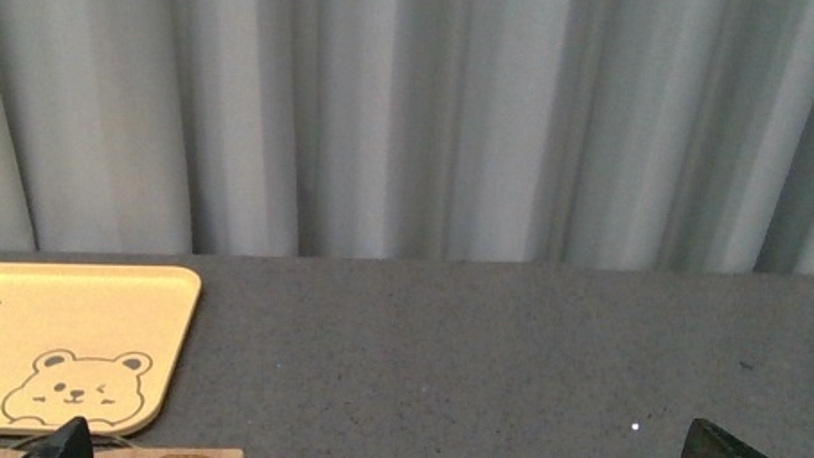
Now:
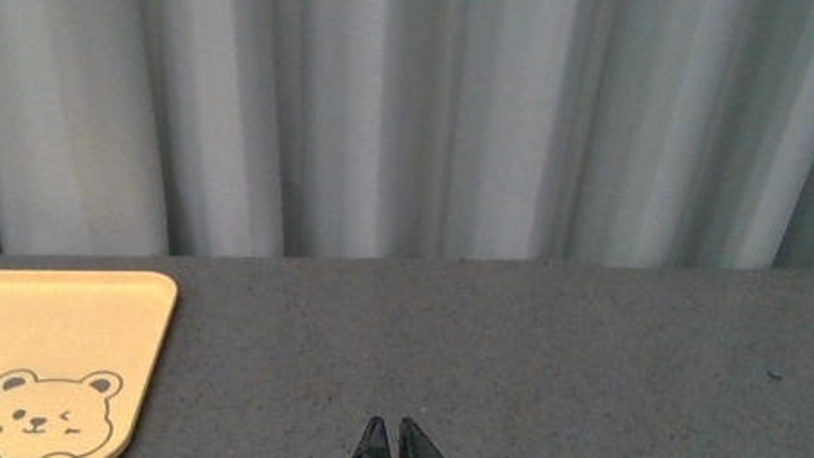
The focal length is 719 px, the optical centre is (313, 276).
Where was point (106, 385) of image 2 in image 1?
[138, 363]
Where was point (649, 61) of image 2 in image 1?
[635, 80]
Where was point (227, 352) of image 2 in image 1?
[246, 338]
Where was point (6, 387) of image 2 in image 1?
[47, 364]
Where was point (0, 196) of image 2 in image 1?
[40, 196]
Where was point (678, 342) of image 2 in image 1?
[660, 335]
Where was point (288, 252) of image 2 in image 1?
[302, 252]
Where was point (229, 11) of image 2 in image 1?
[253, 30]
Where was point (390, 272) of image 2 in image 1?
[396, 270]
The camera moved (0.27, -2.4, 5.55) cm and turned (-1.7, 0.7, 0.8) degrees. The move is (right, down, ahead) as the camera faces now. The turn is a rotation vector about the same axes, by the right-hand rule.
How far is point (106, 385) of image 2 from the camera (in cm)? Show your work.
Same point in image 1: (138, 363)
Lens distortion: small
Without the rotation = (138, 363) rotated by (1.7, -0.7, -0.8) degrees = (130, 344)
Disparity in y = 344 - 385 = -41 px
Pixels from centre = 344 - 276 = 68 px
Depth = (focal length × move down - pixels from centre × move ahead) / disparity = (719 × (-2.4) - 68 × 5.55) / (-41) = (-1725.6 - 377.4) / (-41) = -2103 / (-41) = 51.3 cm
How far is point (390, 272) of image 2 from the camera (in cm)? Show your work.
Same point in image 1: (396, 270)
Lens distortion: small
Without the rotation = (396, 270) rotated by (1.7, -0.7, -0.8) degrees = (387, 248)
Disparity in y = 248 - 272 = -24 px
Pixels from centre = 248 - 276 = -28 px
Depth = (focal length × move down - pixels from centre × move ahead) / disparity = (719 × (-2.4) - (-28) × 5.55) / (-24) = (-1725.6 - (-155.4)) / (-24) = -1570.2 / (-24) = 65.4 cm
